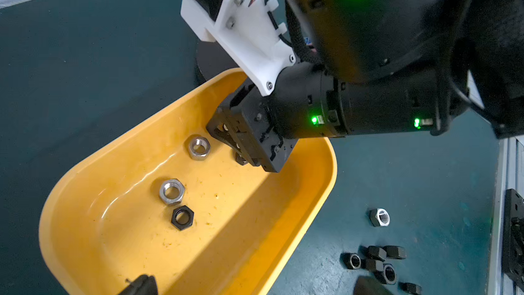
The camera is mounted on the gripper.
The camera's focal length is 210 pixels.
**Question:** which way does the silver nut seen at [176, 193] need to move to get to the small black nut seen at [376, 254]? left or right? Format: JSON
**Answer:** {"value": "right"}

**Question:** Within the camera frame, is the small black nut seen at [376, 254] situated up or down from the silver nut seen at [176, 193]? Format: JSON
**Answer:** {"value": "down"}

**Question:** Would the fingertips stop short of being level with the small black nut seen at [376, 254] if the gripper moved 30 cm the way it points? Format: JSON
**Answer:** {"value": false}

